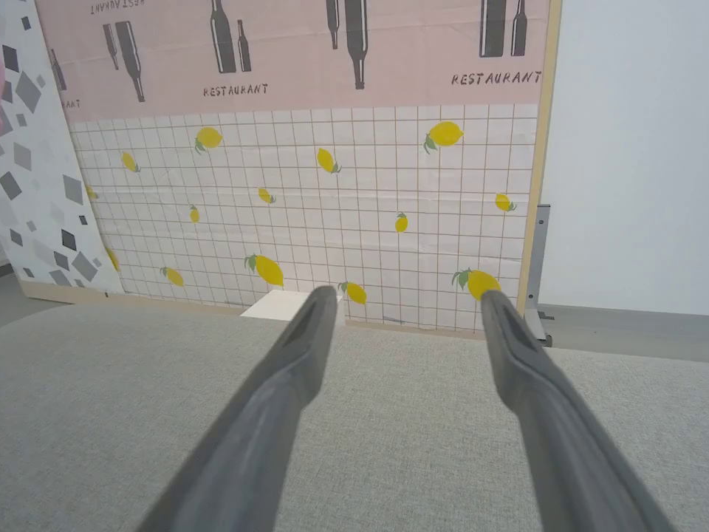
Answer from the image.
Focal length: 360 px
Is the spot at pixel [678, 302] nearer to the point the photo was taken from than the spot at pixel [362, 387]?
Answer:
nope
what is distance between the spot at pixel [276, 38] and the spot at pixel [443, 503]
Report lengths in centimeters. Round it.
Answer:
approximately 91 centimetres
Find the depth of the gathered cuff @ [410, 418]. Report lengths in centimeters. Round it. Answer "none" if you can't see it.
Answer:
none
